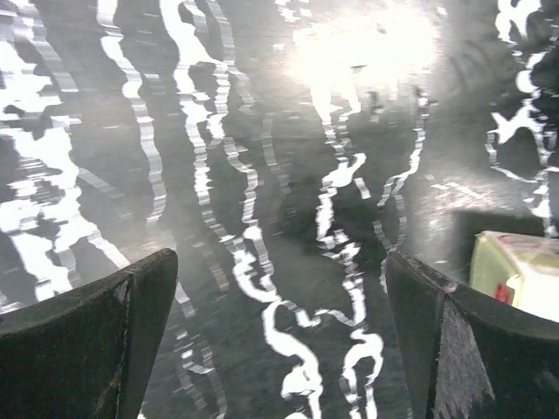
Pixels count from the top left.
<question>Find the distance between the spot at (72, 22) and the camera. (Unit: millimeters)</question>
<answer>I'd say 199 mm.</answer>
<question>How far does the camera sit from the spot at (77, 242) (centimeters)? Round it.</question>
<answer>Roughly 23 cm from the viewpoint.</answer>
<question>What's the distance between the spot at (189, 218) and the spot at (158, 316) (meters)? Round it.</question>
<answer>Best guess: 0.09 m.</answer>
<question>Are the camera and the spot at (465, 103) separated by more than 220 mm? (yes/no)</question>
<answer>No.</answer>
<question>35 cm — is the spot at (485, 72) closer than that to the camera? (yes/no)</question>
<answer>Yes.</answer>
